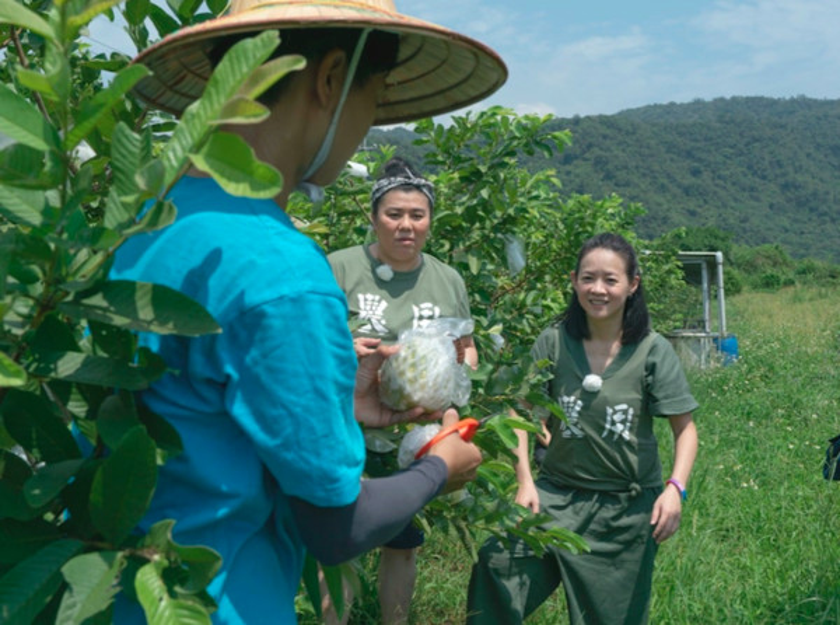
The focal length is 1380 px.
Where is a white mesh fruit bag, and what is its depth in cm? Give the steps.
Location: (427, 367)
Edge pixels: (396, 409), (462, 320)
Span in the image = √((462 − 396)² + (409 − 320)²) = 111 px
True span ≈ 21.1 cm
Depth = focal length × true span ÷ span in the image = 1380 × 21.1 ÷ 111 = 262.3 cm
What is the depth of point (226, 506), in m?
2.147
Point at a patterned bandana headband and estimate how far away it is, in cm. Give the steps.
Location: (402, 182)
Edge pixels: (371, 189), (433, 187)
Span in the image = √((433 − 371)² + (189 − 187)²) = 62 px
True span ≈ 18.8 cm
Depth = focal length × true span ÷ span in the image = 1380 × 18.8 ÷ 62 = 418.5 cm
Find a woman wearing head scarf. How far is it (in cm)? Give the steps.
Location: (395, 310)
Edge pixels: (399, 159), (399, 621)
Span in the image = 621 − 159 = 462 px
True span ≈ 138.0 cm
Depth = focal length × true span ÷ span in the image = 1380 × 138.0 ÷ 462 = 412.2 cm
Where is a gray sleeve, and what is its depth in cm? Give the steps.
Location: (368, 512)
Edge pixels: (304, 544), (447, 472)
Span in the image = √((447 − 304)² + (544 − 472)²) = 160 px
True span ≈ 25.7 cm
Depth = focal length × true span ÷ span in the image = 1380 × 25.7 ÷ 160 = 221.7 cm
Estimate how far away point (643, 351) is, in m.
3.854
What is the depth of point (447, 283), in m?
4.178
